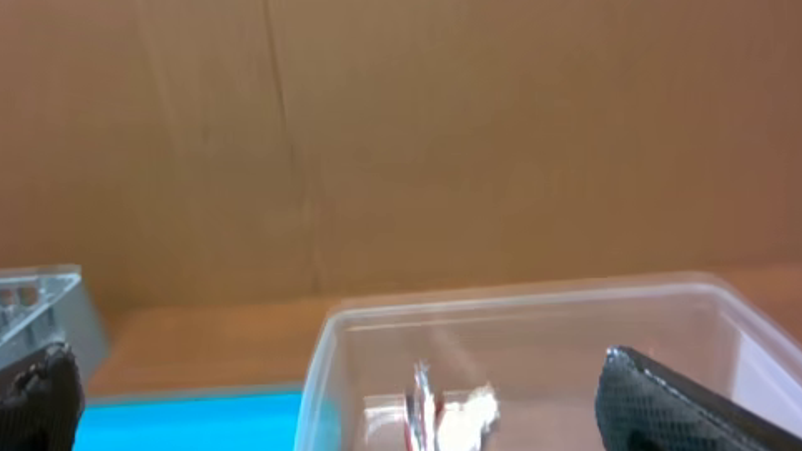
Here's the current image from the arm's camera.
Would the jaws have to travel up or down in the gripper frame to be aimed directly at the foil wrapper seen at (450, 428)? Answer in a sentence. In gripper coordinates, the vertical direction toward the foil wrapper seen at (450, 428) is down.
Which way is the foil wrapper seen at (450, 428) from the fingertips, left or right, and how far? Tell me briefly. Roughly 8.6cm right for the foil wrapper seen at (450, 428).
